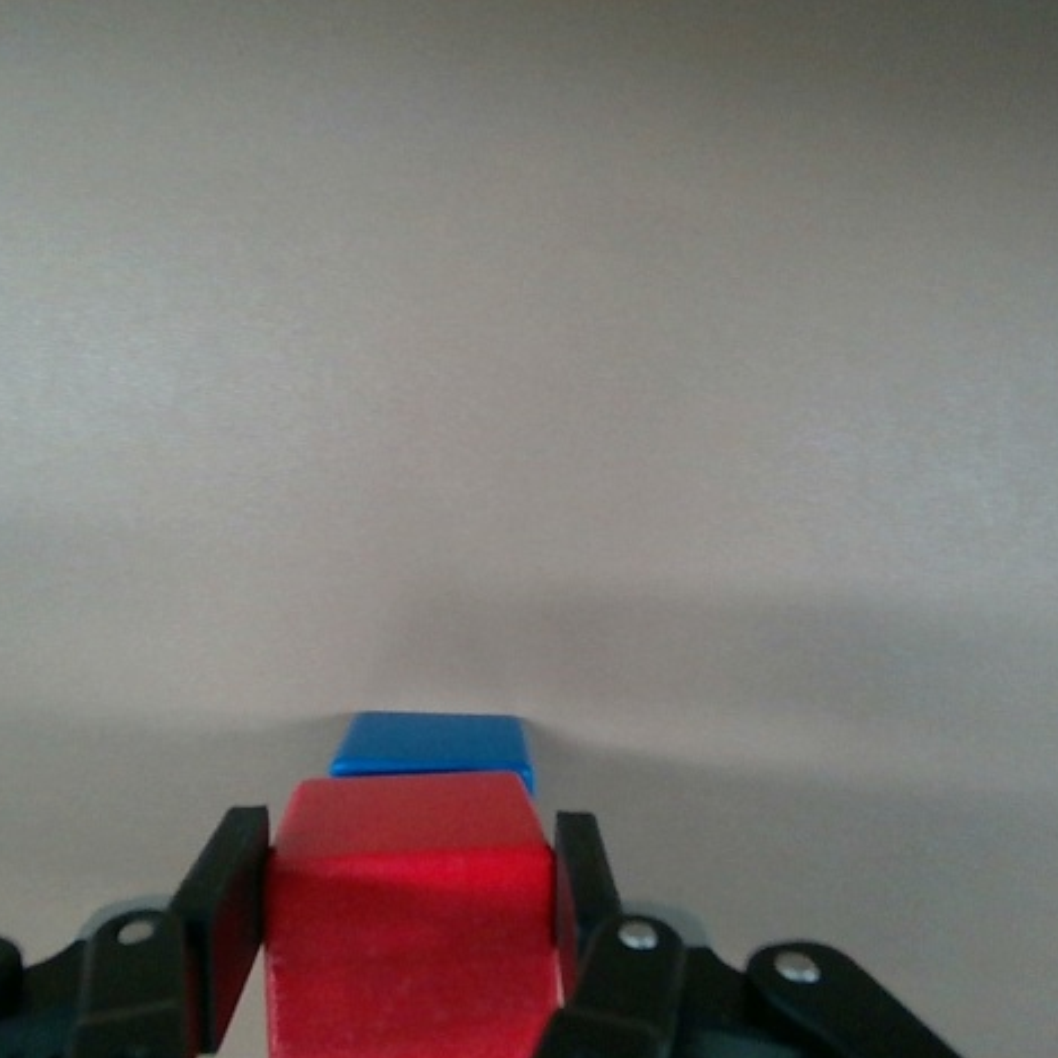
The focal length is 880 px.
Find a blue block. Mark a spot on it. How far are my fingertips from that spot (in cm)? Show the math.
Where the fingertips would meet: at (417, 860), depth ≈ 16.4 cm
Blue block: at (431, 747), depth ≈ 22.1 cm
Forward = object depth − fingertip depth = 22.1 − 16.4 = 5.7 cm
Right of the fingertips ≈ 0.0 cm
Down from the fingertips ≈ -0.8 cm
Total distance = √(forward² + right² + down²) = √(5.7² + 0.0² + (-0.8)²) = 5.8 cm
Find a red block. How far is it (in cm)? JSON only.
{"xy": [416, 937], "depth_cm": 14.7}
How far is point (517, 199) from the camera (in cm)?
24.4
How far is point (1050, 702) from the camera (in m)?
0.253
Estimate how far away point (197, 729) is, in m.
0.249
